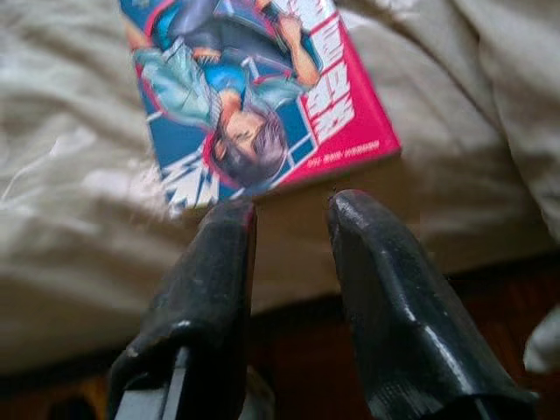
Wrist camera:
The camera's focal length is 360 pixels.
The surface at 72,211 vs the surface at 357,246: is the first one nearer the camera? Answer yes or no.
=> no
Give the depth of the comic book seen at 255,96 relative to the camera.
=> 22.4 cm
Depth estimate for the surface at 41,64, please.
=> 25.3 cm
